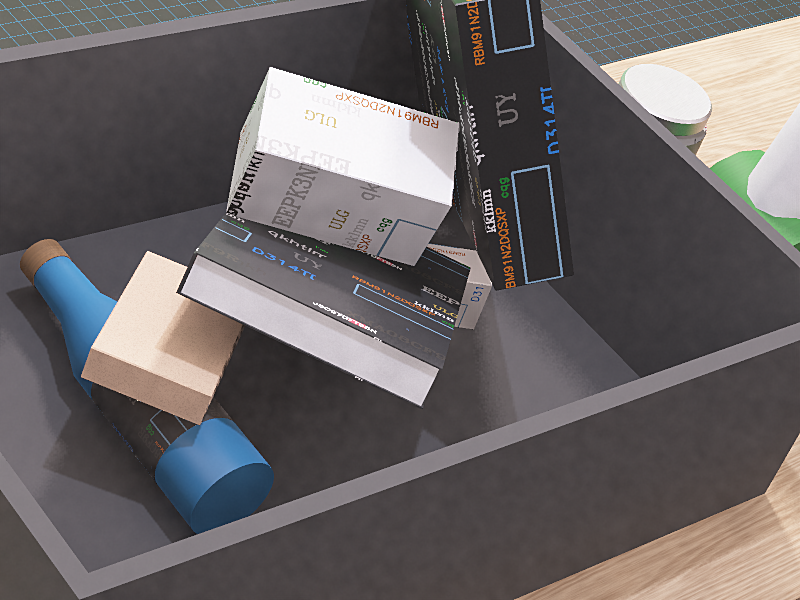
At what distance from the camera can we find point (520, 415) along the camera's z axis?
1.446 meters

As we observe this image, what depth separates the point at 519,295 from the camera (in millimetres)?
1548

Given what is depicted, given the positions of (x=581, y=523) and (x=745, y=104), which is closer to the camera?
(x=581, y=523)

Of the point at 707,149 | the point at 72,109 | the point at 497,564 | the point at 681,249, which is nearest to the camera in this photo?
the point at 497,564

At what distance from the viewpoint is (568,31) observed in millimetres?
3734

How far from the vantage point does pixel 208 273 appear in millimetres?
1225

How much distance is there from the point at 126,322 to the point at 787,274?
44.0 centimetres

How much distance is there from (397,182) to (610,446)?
206mm

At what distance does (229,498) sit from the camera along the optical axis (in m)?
1.260

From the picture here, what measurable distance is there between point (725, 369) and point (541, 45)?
0.742ft

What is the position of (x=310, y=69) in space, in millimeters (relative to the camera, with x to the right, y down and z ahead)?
(-63, -163, 1485)

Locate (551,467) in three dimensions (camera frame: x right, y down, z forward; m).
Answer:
(0.088, 0.097, 1.218)

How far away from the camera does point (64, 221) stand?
1431mm

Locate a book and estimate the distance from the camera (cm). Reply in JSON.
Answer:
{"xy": [333, 301], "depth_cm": 124.9}

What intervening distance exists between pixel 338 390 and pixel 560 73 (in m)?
0.290

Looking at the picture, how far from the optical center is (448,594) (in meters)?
1.249

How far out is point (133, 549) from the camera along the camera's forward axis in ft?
4.105

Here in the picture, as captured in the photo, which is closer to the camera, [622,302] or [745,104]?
[622,302]
